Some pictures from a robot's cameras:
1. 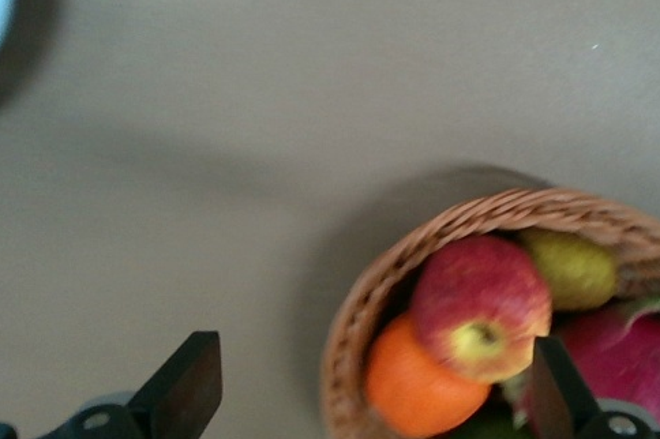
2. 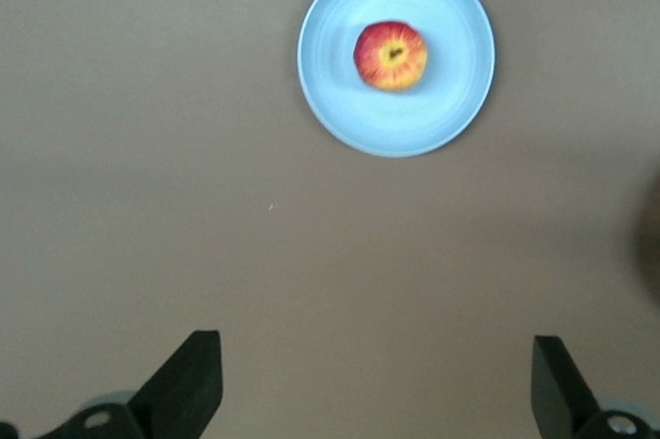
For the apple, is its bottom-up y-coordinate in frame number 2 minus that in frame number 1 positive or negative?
positive
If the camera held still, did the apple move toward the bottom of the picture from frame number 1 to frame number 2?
no
